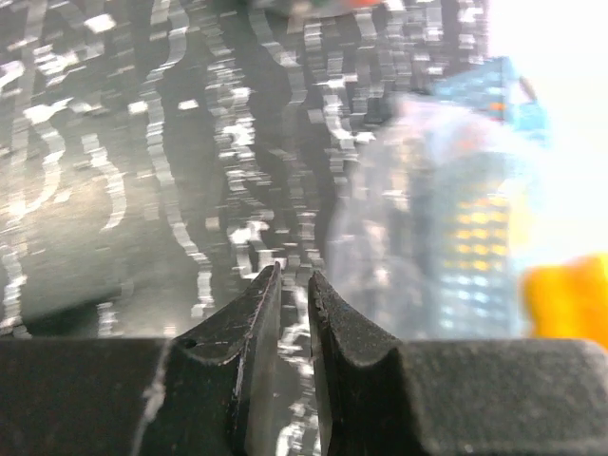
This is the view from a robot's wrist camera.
Can you tell how far the point at (71, 320) is from the camera? -> 0.14 m
What's the camera's distance to the point at (78, 261)? -> 0.15 m
depth from camera for the point at (254, 357) -> 0.07 m
the camera and the point at (488, 120) more than 0.2 m apart? (yes/no) -> yes
Relative to the camera, is the point at (339, 157) nearer than the point at (218, 157)? (yes/no) -> no
Taking depth into account, what's the distance between the point at (488, 120) and the point at (254, 357)? -> 0.36 m
